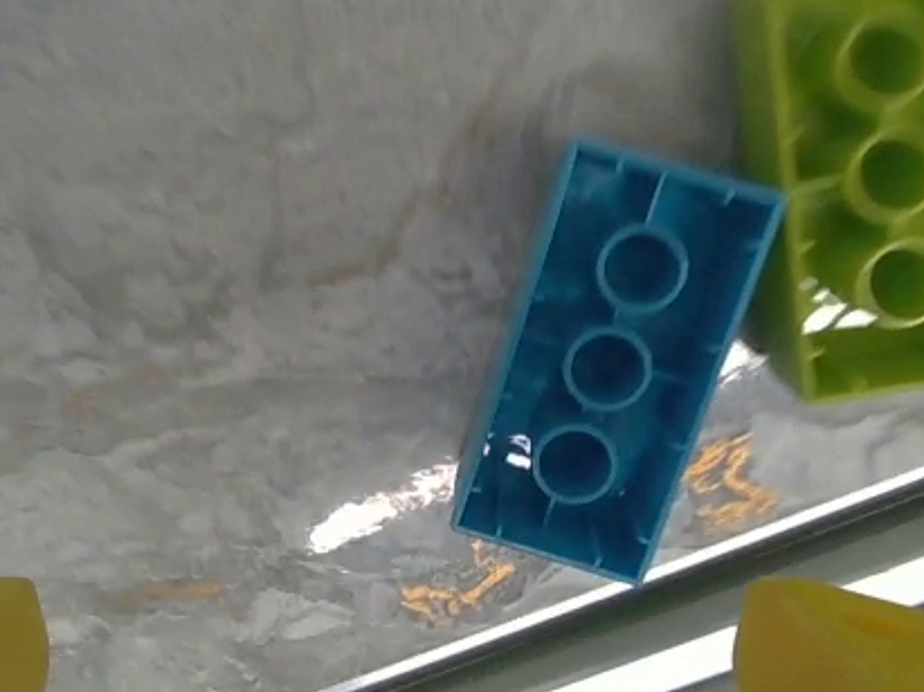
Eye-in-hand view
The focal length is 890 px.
<question>Should the camera pan right to bring the light blue brick at <617, 349> to the centre of the shot?</question>
<answer>yes</answer>
<question>Suppose the picture is rotated 180 degrees. Which side of the gripper would the lime green brick at <886, 160> then be on, right or left?</question>
<answer>left</answer>
<question>Were the photo printed and hung upside down on a wall, which of the metal rail at <590, 654> or the light blue brick at <617, 349> would be seen nearer the floor?</question>
<answer>the light blue brick</answer>
<question>If the photo is rotated 180 degrees, on which side of the light blue brick at <617, 349> does the lime green brick at <886, 160> appear, right or left?</question>
<answer>left</answer>
